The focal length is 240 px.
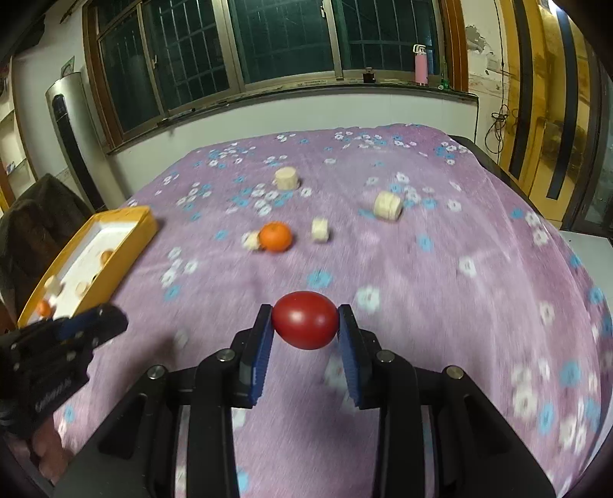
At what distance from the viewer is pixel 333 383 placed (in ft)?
0.488

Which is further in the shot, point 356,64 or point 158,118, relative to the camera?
point 158,118

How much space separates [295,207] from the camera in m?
0.318

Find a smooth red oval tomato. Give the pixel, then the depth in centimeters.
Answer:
(305, 320), 9.6 centimeters

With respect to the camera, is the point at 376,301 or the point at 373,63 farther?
the point at 373,63

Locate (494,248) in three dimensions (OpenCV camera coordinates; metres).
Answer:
(0.205, -0.004, 0.193)

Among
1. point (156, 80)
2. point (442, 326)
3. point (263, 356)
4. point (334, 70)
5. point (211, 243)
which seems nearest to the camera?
point (263, 356)

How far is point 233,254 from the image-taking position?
266 mm

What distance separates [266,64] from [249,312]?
1.450 m

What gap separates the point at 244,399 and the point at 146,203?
1.768ft

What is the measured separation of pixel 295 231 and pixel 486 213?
261mm

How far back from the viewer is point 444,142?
42.1 cm

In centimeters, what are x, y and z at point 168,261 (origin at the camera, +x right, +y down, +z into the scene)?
(-18.2, 1.2, 27.9)

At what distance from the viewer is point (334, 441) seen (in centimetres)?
11.6

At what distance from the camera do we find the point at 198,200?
0.394 meters

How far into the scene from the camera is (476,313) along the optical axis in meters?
0.155

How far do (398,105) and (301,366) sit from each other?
4.146 feet

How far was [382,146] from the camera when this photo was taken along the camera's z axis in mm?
443
